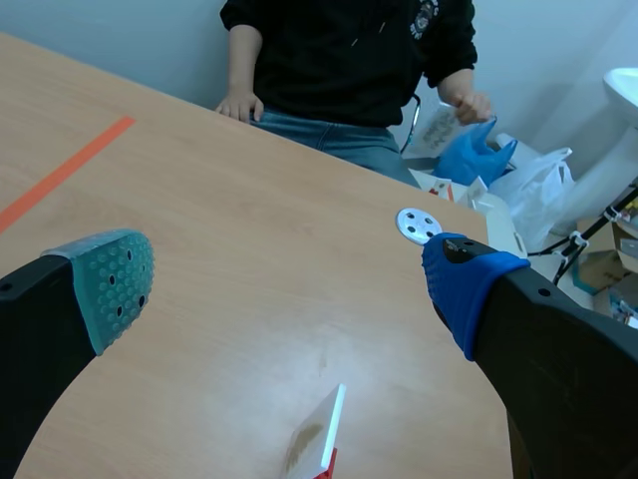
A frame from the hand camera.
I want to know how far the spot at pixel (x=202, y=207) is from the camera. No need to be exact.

20in

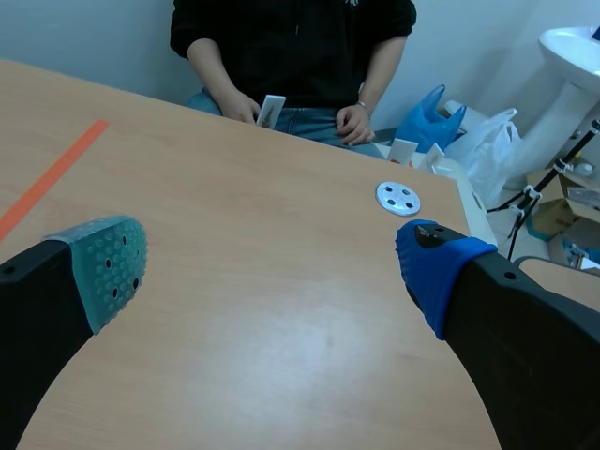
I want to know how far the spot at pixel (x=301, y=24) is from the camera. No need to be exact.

32in

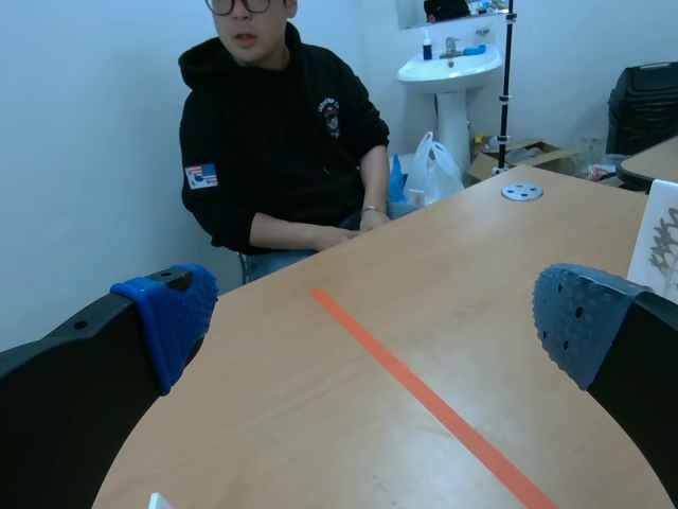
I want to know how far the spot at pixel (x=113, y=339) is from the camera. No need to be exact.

3in

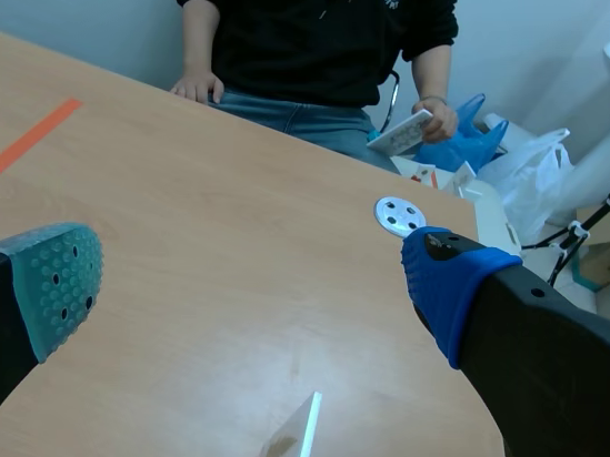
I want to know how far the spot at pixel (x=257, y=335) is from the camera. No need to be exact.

16in

